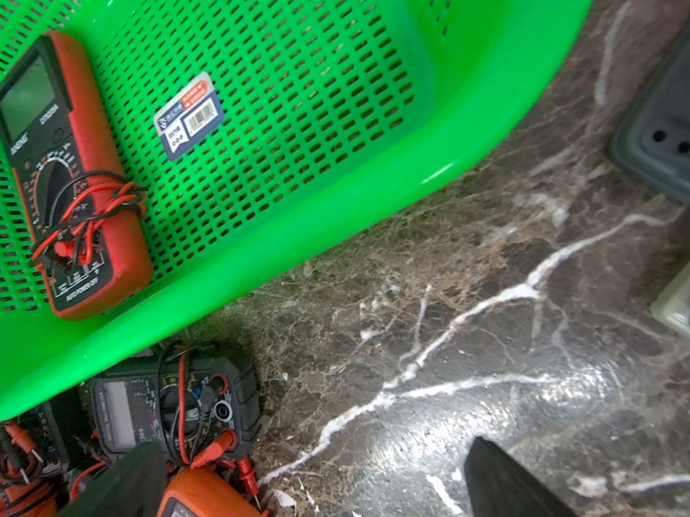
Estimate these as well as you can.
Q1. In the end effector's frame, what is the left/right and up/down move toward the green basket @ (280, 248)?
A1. left 0.5 inches and up 1.9 inches

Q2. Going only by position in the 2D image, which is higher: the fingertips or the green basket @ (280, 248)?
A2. the green basket @ (280, 248)

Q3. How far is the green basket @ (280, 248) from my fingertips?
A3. 2.5 inches

